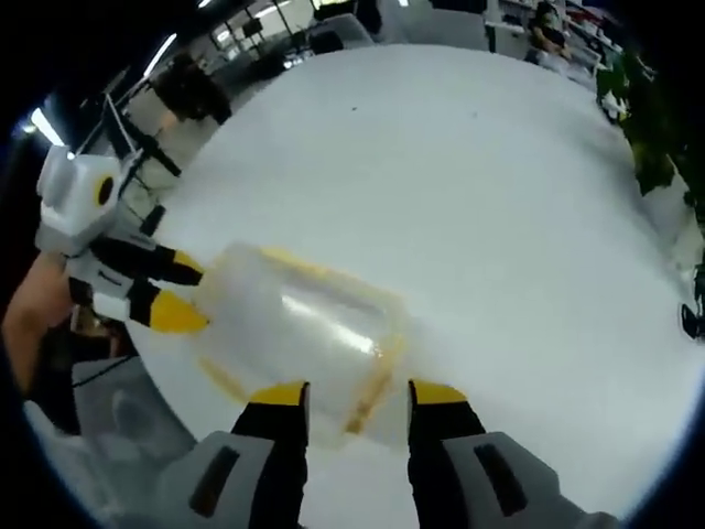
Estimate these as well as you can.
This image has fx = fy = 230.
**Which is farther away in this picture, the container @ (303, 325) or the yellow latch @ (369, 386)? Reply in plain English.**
The container is deeper.

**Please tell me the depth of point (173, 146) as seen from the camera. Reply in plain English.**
239.2 centimetres.

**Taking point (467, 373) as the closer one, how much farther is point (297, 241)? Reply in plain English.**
9.8 centimetres, approximately.

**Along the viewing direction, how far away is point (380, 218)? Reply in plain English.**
Roughly 25.0 centimetres from the viewpoint.

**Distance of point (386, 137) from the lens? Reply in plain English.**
Approximately 30.8 centimetres.

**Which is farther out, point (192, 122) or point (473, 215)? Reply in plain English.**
Probably point (192, 122).

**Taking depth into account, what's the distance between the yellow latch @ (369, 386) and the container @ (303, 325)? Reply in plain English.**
They're about 8.7 centimetres apart.

